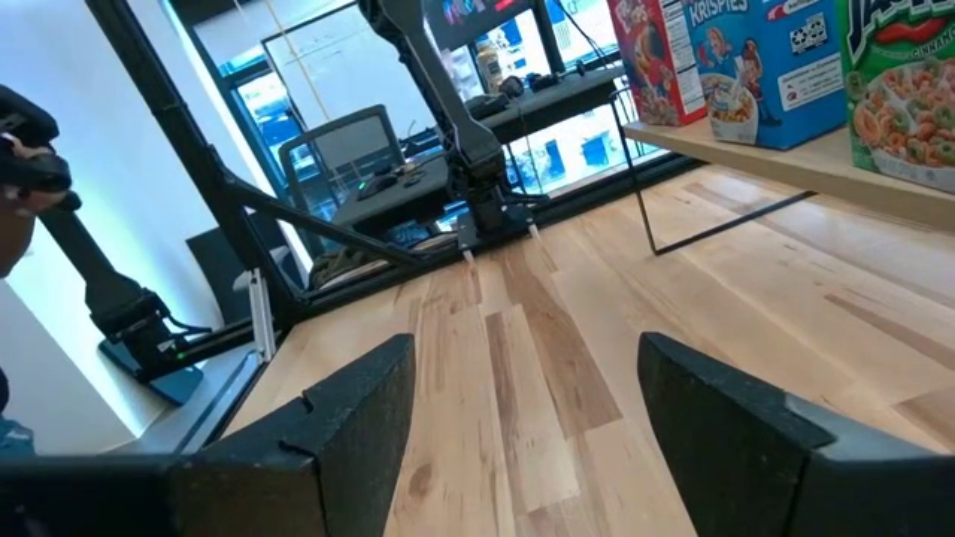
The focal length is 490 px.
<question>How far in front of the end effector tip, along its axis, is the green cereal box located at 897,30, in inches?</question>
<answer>Something like 3.4 inches.</answer>
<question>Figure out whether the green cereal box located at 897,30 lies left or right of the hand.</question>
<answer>Looks like right.</answer>
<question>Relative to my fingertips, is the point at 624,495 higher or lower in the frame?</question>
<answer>In the frame, the point at 624,495 appears lower than the fingertips.</answer>
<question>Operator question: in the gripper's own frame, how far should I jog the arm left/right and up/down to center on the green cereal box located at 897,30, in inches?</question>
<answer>You'd move 5.1 inches to the right and 2.9 inches up.</answer>
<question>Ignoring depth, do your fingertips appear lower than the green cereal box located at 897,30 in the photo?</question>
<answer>Yes.</answer>
